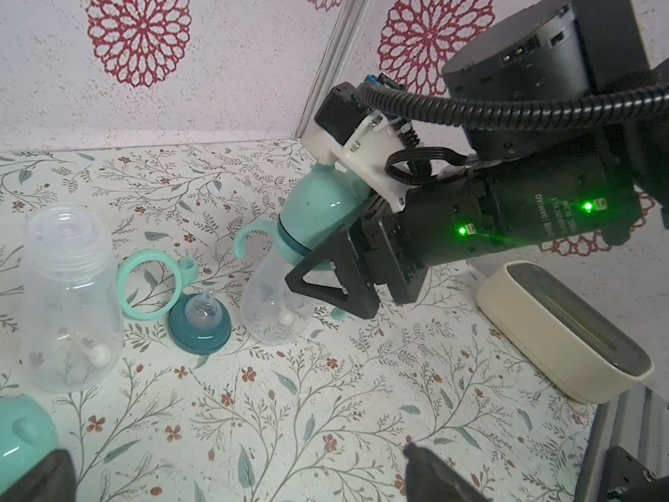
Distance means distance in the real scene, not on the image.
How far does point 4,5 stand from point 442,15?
0.693m

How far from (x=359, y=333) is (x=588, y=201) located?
282 millimetres

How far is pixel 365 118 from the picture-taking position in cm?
25.9

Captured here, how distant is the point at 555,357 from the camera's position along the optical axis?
0.555m

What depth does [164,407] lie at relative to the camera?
10.69 inches

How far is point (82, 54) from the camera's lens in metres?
0.441

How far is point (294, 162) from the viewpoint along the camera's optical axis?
0.738 meters

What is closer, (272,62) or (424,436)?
(424,436)

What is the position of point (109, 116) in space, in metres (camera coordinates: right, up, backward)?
(-0.371, 0.210, -0.514)

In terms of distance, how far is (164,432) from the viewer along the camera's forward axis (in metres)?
0.259

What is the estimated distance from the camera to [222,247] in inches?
17.79

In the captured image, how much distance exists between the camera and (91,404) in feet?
0.800

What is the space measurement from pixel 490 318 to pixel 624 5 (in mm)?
474

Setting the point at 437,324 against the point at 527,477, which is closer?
the point at 527,477

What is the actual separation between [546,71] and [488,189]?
6.4cm

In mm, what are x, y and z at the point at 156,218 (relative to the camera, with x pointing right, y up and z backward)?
(-243, 42, -434)

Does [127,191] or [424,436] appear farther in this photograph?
[127,191]

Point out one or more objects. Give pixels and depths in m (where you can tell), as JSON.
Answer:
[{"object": "teal nipple collar", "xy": [200, 322], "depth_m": 0.317}, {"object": "capped bottle", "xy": [268, 306], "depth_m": 0.359}, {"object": "clear bottle", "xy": [72, 306]}, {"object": "handle ring", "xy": [147, 283]}]
